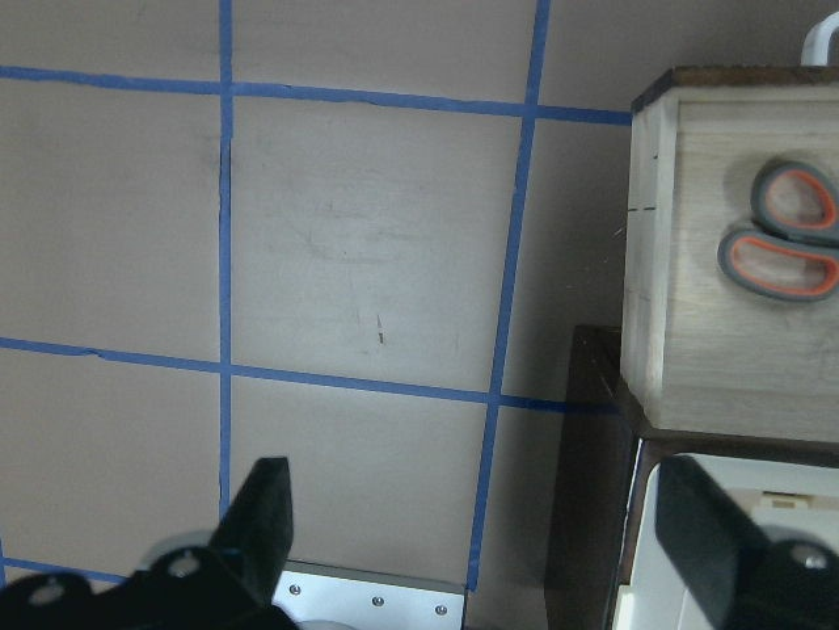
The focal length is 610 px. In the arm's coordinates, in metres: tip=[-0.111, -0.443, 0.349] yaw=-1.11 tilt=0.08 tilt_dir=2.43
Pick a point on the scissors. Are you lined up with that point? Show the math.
Scissors: pixel (784, 259)
Going straight down, the gripper lands at: (487, 258)
Gap right in the picture ≈ 0.176 m
Gap up in the picture ≈ 0.017 m
Picture right, in the arm's axes = (cos(yaw), sin(yaw)) = (cos(-1.11), sin(-1.11)) = (0.445, -0.896)
Picture up, in the arm's axes = (-sin(yaw), cos(yaw)) = (0.896, 0.445)
Move = gap right * picture right + gap up * picture up = 0.176 * (0.445, -0.896) + 0.017 * (0.896, 0.445) = (0.094, -0.150) m
Goal = tip + move = (-0.111, -0.443) + (0.094, -0.150) = (-0.017, -0.593) m
Distance to move = sqrt(0.094^2 + (-0.150)^2) = 0.177 m
Lined up (within 0.02 m)? 0.177 >= 0.02, so no
